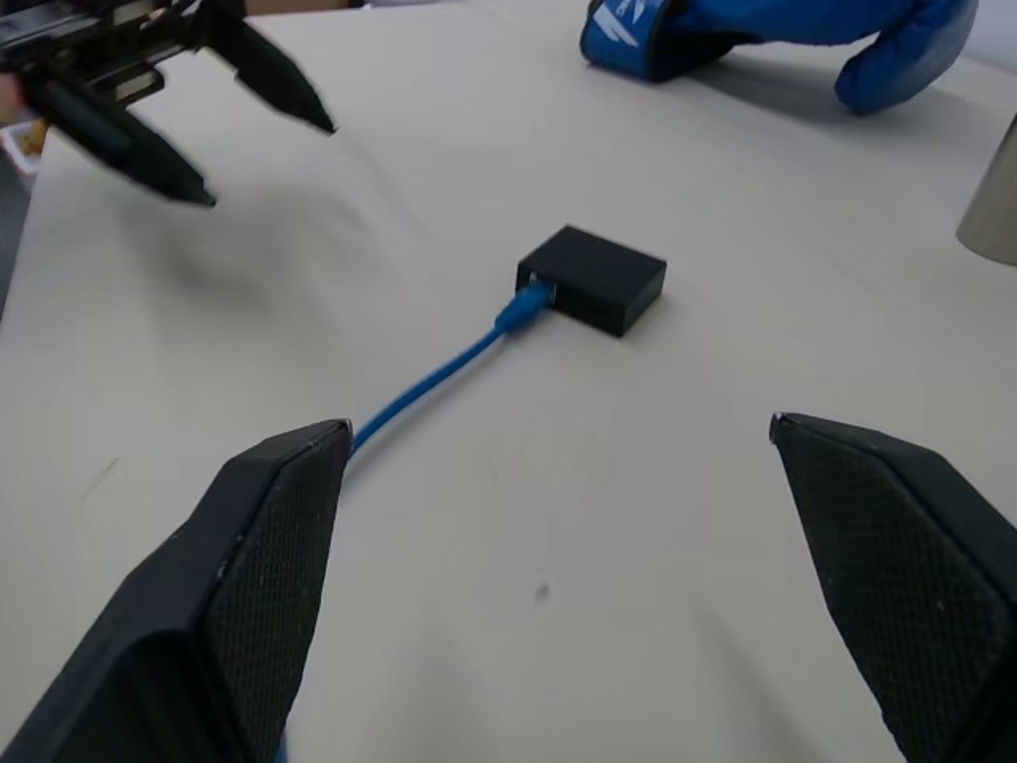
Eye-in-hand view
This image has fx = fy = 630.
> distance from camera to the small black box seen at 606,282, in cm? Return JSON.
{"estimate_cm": 27.1}
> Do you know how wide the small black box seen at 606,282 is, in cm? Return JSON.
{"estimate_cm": 5.8}
